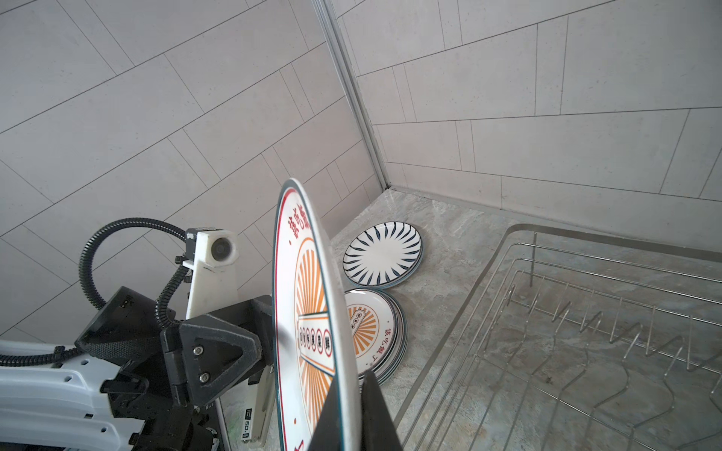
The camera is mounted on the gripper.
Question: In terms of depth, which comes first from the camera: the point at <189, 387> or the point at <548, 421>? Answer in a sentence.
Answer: Between the point at <189, 387> and the point at <548, 421>, the one that comes first in depth is the point at <189, 387>.

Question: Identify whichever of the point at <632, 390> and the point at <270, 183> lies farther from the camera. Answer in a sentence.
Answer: Looking at the point at <632, 390> and the point at <270, 183>, the one further back is the point at <270, 183>.

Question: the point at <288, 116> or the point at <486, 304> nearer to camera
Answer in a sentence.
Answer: The point at <288, 116> and the point at <486, 304> differ in depth, and the closer of them is the point at <486, 304>.

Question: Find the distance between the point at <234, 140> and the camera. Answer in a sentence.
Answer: From the lens, the point at <234, 140> is about 634 millimetres away.

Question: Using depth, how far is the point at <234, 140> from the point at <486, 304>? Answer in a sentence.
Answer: Measured in 3D, the distance from the point at <234, 140> to the point at <486, 304> is 659 millimetres.

